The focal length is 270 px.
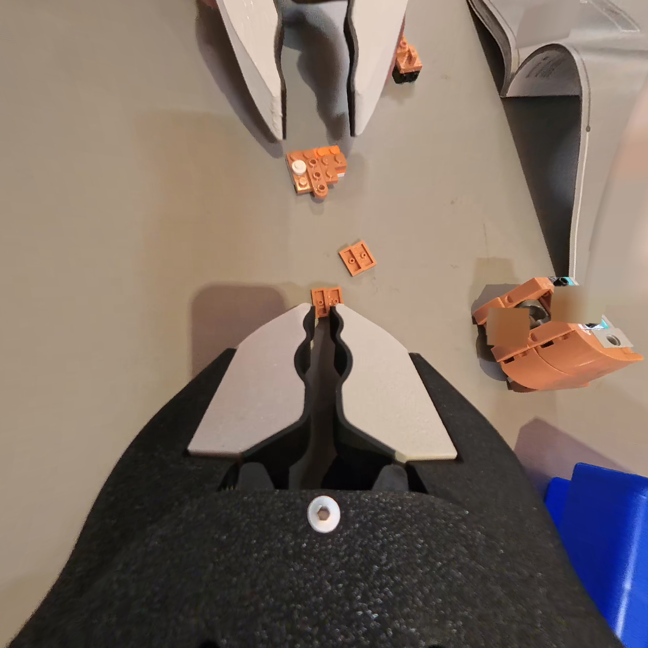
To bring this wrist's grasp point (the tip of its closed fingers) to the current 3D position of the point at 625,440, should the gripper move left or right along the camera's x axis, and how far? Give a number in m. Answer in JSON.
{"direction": "right", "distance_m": 0.185}

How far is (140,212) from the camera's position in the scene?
0.144 m

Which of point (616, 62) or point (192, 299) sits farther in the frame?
point (616, 62)

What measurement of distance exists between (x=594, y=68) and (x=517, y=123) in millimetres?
45

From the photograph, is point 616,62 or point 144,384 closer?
point 144,384

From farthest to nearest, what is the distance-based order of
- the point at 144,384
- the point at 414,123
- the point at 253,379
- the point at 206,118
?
the point at 414,123
the point at 206,118
the point at 144,384
the point at 253,379

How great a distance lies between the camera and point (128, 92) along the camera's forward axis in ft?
0.506

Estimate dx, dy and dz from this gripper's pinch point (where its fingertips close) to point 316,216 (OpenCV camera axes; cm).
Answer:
(-0.4, -5.5, 1.5)

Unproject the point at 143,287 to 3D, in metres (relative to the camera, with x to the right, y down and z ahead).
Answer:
(-0.091, -0.019, 0.137)

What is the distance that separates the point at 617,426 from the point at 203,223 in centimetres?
27.4

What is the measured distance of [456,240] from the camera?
17.2 centimetres

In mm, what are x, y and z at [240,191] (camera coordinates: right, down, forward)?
(-47, -76, 155)

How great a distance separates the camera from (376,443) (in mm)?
66

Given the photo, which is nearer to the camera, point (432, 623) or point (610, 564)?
point (432, 623)

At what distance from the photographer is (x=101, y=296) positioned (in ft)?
0.438

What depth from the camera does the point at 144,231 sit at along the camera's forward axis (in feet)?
0.467

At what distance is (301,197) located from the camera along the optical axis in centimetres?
16.0

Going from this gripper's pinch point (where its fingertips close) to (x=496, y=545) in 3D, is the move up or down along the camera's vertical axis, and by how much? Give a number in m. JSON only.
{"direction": "down", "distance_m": 0.046}

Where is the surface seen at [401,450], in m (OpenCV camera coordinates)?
(0.018, 0.030, 0.065)

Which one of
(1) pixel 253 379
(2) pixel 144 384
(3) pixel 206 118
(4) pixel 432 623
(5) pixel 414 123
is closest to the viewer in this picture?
(4) pixel 432 623

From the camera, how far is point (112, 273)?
0.136m

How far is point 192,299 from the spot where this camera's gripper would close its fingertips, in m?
0.068

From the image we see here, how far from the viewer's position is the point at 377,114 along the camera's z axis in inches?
7.07

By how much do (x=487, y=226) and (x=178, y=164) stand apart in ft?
0.629

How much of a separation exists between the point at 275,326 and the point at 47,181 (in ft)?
0.479

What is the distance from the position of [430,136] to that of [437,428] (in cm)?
19.5

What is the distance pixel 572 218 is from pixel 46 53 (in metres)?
0.317
